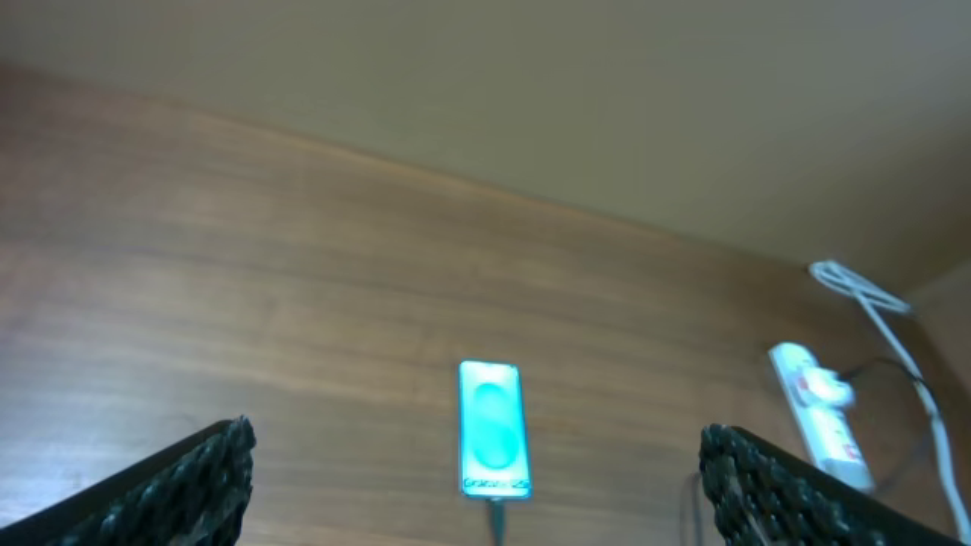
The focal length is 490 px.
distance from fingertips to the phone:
42.9cm.
